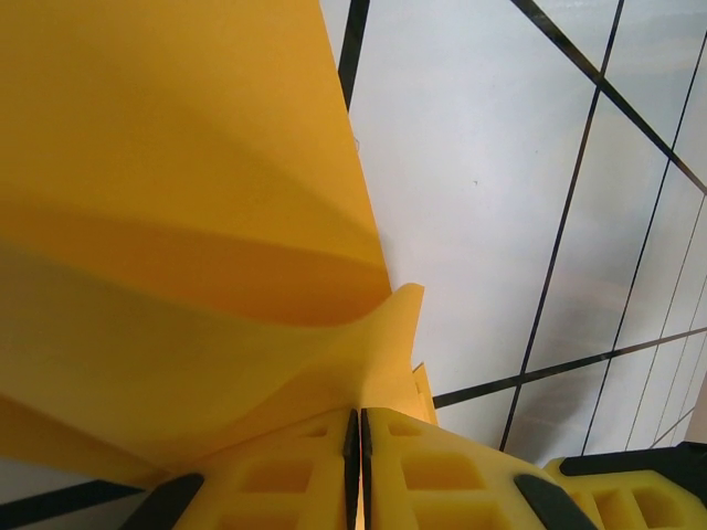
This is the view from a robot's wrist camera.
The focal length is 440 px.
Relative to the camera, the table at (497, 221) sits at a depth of 11.5 centimeters.
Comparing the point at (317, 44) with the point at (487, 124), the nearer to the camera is the point at (317, 44).
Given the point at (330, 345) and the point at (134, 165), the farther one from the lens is the point at (330, 345).
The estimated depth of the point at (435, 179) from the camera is 9.4 centimeters.
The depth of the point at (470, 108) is 9.6 centimeters.
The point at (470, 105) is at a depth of 9.6 centimeters.
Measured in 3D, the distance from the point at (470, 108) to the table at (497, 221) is 3.2 centimeters.
